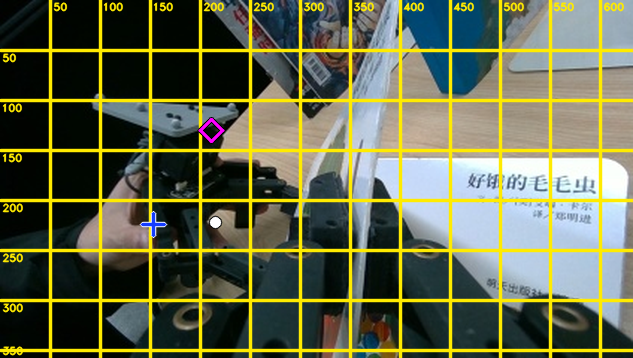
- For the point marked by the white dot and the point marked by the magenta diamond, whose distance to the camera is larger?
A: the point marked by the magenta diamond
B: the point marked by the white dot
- B
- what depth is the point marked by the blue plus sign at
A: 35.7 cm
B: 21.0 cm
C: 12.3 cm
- B
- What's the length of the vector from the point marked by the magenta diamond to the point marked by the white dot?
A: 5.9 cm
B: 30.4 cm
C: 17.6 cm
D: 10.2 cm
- C
